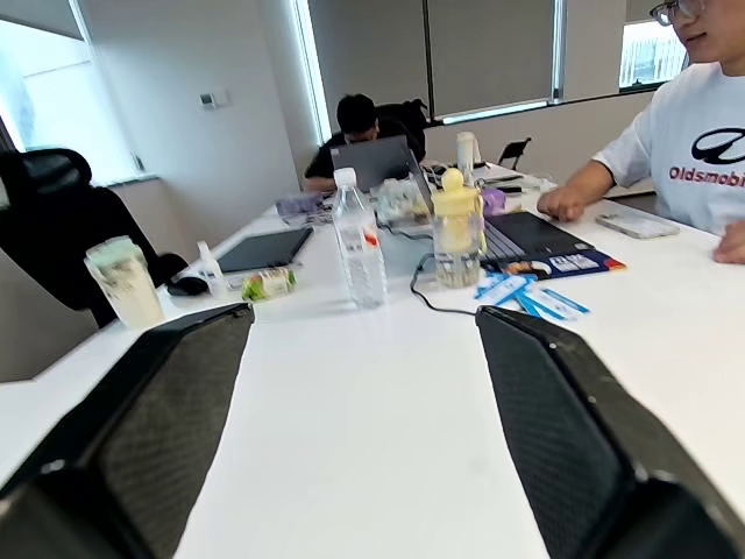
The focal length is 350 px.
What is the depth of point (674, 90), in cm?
76.3
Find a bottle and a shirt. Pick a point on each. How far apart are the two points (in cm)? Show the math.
Bottle: at (355, 226), depth: about 56.0 cm
Shirt: at (687, 140), depth: about 73.6 cm
Gap in the image plane: about 72.2 cm
Depth gap = 73.6 - 56.0 = 17.6 cm
Straight-line distance = sqrt(gap in the image plane^2 + depth gap^2) = sqrt(72.2^2 + 17.6^2) = 74.3 cm
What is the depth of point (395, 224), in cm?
103.8
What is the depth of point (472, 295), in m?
0.623
